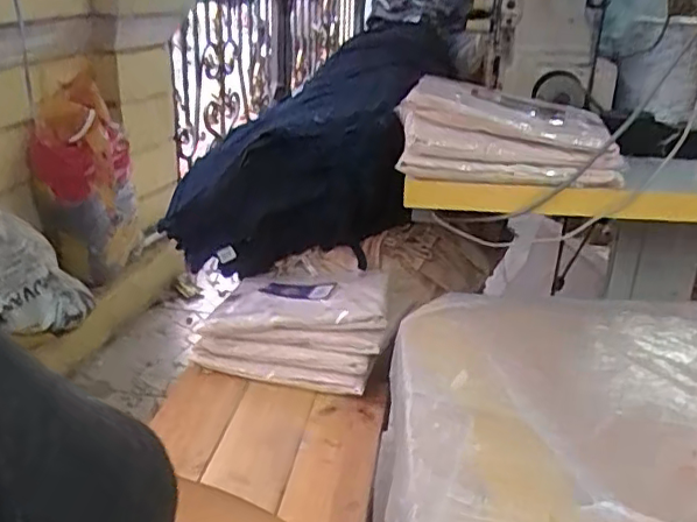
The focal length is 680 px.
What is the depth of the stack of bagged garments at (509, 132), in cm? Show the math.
Endpoints: (403, 132), (615, 144)
Physical size ≈ 26.6 cm
Size in pixels = √((615 − 403)² + (144 − 132)²) = 212 px
Depth = focal length × physical size ÷ size in pixels = 680 × 26.6 ÷ 212 = 85.3 cm
